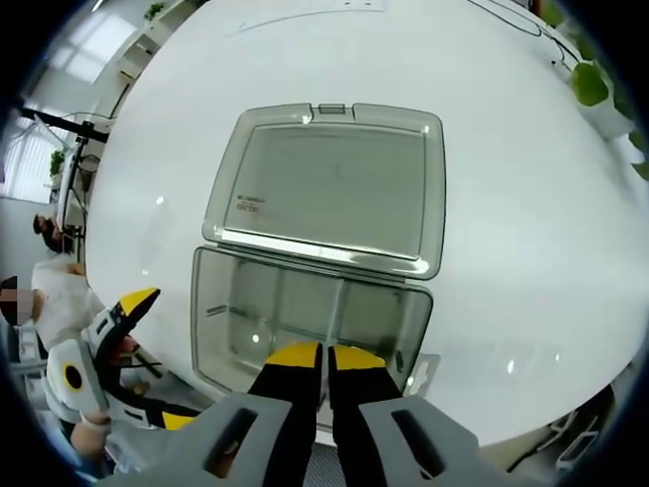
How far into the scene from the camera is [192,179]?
19.9cm

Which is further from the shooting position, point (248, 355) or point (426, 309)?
point (248, 355)

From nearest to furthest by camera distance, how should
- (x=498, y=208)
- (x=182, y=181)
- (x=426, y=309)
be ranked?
(x=426, y=309) < (x=498, y=208) < (x=182, y=181)

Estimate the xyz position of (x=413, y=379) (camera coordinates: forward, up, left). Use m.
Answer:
(0.104, -0.080, -0.053)

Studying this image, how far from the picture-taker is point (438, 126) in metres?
0.117

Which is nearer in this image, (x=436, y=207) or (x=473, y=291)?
(x=436, y=207)

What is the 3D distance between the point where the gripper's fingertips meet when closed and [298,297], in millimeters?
53

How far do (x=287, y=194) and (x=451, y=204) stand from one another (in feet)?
0.409

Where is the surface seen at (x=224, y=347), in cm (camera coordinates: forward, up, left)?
(17.9, -9.8, 10.0)

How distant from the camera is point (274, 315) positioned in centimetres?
17.0

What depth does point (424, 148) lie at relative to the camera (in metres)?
0.124

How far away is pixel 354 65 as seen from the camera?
163 millimetres

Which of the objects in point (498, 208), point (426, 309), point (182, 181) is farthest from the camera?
point (182, 181)

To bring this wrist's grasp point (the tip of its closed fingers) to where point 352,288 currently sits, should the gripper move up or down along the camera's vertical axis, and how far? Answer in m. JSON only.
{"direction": "up", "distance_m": 0.032}

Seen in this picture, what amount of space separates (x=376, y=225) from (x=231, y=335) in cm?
16.3

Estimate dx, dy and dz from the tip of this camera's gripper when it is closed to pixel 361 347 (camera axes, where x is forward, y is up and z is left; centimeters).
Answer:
(2.8, -1.6, -2.4)

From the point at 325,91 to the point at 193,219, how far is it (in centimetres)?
18.7

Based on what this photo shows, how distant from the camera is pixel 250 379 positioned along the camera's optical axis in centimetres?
17.5

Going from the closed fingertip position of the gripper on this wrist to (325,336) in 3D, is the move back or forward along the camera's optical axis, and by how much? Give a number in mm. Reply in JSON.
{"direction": "forward", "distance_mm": 34}

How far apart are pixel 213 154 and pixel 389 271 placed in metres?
0.208

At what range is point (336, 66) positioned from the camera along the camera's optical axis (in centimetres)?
16.7

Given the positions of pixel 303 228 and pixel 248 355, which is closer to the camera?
pixel 303 228

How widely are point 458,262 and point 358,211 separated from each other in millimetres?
88

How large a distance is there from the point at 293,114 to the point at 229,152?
60 mm

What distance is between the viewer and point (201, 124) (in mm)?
203

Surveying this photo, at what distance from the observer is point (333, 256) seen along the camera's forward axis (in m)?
0.130

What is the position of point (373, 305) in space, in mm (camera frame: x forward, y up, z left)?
(153, -43, -36)
